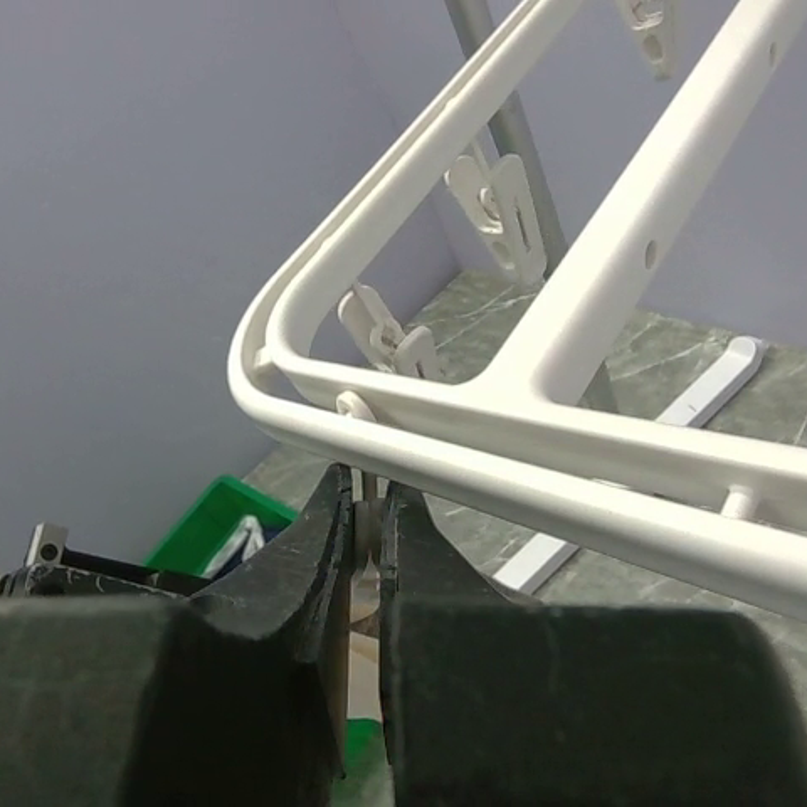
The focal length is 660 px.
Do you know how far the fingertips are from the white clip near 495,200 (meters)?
Close to 0.098 m.
